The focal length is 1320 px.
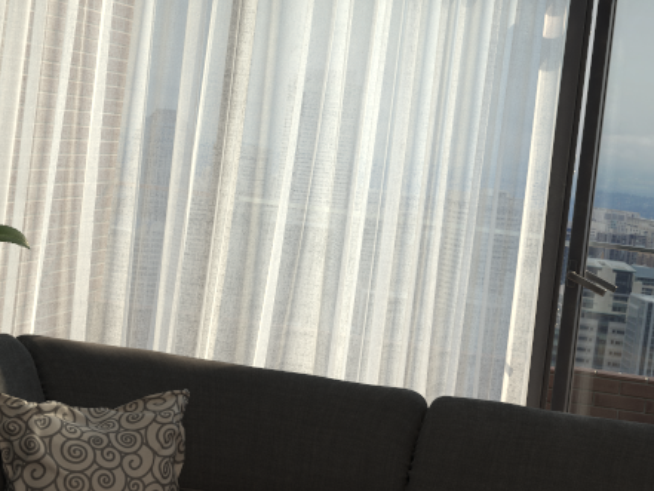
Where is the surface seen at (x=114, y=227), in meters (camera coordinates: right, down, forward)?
(-0.73, -0.07, 4.69)

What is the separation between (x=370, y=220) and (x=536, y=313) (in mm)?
657

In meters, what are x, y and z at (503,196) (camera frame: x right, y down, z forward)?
(0.57, -0.16, 4.21)

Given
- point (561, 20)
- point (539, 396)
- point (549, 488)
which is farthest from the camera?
point (539, 396)

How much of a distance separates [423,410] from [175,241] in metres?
1.84

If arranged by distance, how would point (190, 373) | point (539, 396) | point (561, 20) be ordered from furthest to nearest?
point (539, 396) → point (561, 20) → point (190, 373)

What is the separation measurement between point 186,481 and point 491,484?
24.5 inches

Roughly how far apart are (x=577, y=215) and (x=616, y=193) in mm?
159

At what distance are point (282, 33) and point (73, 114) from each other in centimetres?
77

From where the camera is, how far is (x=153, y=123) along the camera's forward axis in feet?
14.8

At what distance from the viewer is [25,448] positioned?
2.58 meters

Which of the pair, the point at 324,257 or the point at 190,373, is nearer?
the point at 190,373

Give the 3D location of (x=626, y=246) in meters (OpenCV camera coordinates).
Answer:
(1.06, 0.01, 4.59)

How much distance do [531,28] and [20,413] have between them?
2.25 metres

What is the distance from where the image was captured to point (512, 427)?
2730mm

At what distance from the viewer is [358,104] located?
432cm

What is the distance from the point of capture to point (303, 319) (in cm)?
454

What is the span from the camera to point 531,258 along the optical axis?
421 centimetres

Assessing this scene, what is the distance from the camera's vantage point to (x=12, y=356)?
2915mm

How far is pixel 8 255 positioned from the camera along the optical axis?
4.75m

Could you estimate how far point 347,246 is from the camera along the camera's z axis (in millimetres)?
4374

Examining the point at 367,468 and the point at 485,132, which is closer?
the point at 367,468
